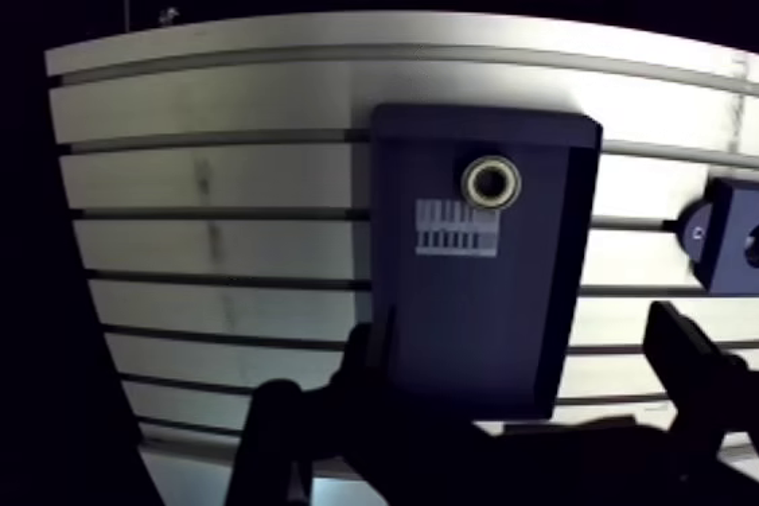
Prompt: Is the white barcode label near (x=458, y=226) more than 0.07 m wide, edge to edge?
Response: No.

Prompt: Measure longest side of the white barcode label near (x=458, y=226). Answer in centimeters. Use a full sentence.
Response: From one end to the other, the white barcode label near (x=458, y=226) is roughly 5.2 cm.

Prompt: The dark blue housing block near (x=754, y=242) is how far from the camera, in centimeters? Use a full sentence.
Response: From where the picture was taken, the dark blue housing block near (x=754, y=242) is about 32.1 cm away.

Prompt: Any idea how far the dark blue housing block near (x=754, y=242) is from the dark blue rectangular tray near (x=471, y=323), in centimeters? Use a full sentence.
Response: The 3D distance between the dark blue housing block near (x=754, y=242) and the dark blue rectangular tray near (x=471, y=323) comes to 21.5 cm.

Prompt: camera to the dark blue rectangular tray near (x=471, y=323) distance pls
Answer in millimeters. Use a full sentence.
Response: The dark blue rectangular tray near (x=471, y=323) sits 343 mm from the camera.

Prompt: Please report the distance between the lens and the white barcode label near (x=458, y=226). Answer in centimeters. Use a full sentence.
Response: The depth of the white barcode label near (x=458, y=226) is 31.3 cm.

